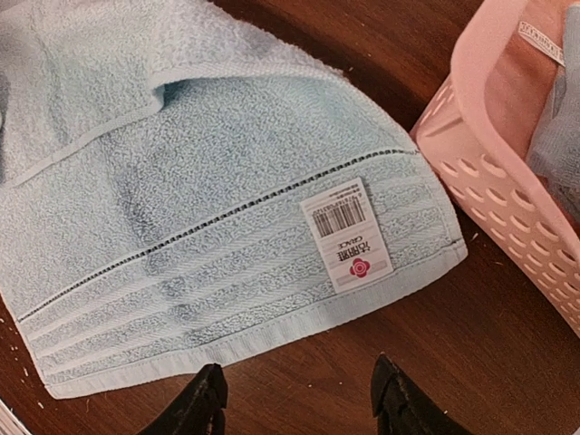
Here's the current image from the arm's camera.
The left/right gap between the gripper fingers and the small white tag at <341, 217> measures 20mm to the right.
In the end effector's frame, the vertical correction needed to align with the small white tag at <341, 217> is 29mm up.
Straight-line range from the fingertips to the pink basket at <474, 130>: 89mm.
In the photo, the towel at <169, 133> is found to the left of the gripper.
